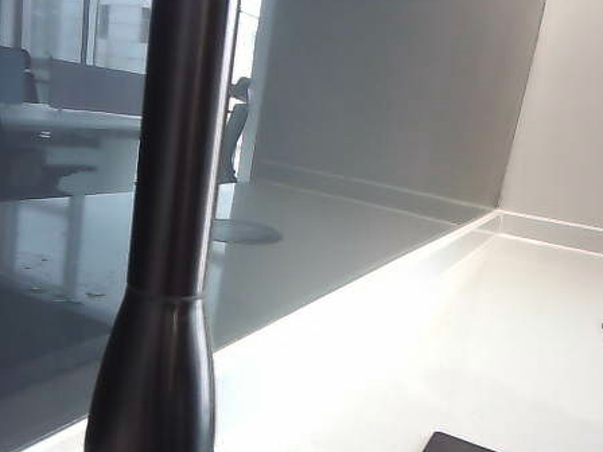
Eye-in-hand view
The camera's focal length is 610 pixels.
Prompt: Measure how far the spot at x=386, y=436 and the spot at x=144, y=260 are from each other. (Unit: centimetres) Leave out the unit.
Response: 28.1

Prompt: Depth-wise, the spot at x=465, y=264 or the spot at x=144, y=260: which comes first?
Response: spot at x=144, y=260

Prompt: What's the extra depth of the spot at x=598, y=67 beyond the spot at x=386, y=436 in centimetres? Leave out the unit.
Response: 73.1

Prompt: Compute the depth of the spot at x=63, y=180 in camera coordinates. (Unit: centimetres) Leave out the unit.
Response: 25.9

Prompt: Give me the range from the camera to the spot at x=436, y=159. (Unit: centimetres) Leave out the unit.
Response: 78.7

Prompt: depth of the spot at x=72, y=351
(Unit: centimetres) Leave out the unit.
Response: 28.4

